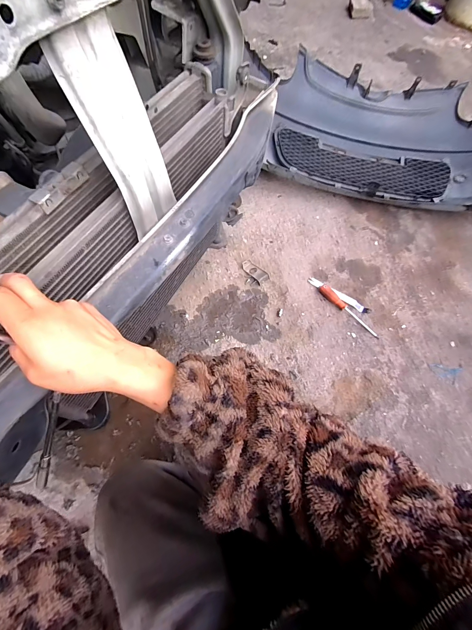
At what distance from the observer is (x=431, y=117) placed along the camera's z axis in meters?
1.253

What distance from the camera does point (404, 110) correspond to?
127.2 cm

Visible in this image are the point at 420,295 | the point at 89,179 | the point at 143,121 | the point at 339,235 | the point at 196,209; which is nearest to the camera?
the point at 143,121

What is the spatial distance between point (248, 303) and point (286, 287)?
150mm

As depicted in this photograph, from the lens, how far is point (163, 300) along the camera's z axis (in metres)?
0.639

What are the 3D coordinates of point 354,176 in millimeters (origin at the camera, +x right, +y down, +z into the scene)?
(507, -594, 1222)

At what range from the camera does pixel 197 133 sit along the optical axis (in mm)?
436

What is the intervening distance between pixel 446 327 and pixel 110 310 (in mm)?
1098

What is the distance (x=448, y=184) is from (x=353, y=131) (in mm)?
485

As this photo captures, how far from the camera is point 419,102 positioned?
4.101ft

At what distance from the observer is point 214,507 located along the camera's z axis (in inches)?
9.80

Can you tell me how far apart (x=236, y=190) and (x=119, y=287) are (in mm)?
277

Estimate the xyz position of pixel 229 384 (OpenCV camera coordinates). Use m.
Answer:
(-0.006, 0.064, 0.266)

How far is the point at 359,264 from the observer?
1.091 metres

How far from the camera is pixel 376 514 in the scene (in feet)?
0.710

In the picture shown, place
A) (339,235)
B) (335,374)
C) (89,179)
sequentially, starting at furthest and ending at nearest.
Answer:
(339,235) > (335,374) > (89,179)

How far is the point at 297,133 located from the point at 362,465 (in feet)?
4.583

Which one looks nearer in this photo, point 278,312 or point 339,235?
point 278,312

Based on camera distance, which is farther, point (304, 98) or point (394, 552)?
point (304, 98)

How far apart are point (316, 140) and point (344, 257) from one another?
602 millimetres

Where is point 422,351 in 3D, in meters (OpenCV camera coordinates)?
(0.620, 0.122, 0.948)

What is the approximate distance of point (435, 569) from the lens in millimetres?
187

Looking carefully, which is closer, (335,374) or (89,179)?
(89,179)
